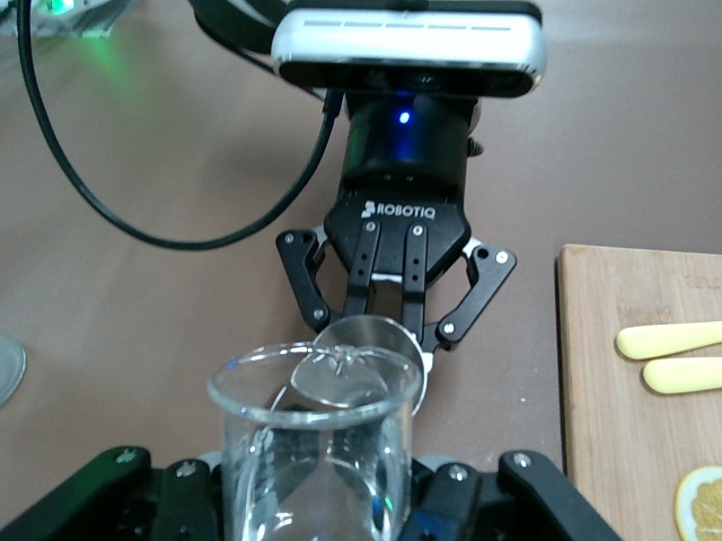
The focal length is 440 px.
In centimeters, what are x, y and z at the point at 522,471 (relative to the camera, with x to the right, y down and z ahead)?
(3.8, 4.7, 10.3)

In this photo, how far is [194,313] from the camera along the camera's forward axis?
0.376m

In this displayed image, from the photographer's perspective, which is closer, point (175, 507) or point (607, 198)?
point (175, 507)

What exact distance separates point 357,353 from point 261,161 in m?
0.344

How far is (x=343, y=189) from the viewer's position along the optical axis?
22.4 cm

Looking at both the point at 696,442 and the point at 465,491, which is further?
the point at 696,442

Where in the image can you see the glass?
(310, 452)

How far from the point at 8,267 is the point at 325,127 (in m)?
0.387

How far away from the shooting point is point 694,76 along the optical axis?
44.5cm

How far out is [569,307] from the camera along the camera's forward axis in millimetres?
321

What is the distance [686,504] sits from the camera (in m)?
0.252

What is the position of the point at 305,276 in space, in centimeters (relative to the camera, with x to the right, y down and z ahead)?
(-2.9, 0.2, 21.3)

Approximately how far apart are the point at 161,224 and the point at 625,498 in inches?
17.14

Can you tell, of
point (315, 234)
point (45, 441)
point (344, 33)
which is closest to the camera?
point (344, 33)

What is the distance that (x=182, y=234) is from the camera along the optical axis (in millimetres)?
421

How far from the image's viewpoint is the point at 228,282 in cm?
38.8

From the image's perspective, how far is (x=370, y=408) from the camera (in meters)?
0.118

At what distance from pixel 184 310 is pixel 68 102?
14.70 inches
